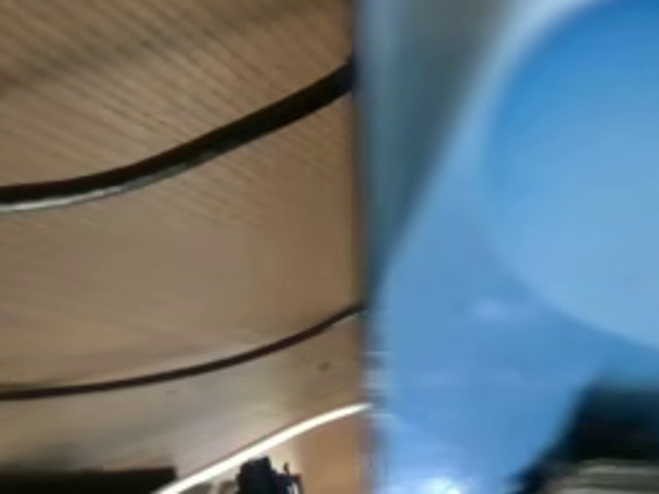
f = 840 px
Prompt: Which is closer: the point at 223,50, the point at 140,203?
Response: The point at 223,50.

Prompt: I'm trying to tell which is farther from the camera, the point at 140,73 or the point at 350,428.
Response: The point at 350,428.

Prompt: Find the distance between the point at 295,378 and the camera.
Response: 0.491 m.

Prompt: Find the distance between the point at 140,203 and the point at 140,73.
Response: 0.060 m.

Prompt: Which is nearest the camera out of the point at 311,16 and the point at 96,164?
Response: The point at 311,16.

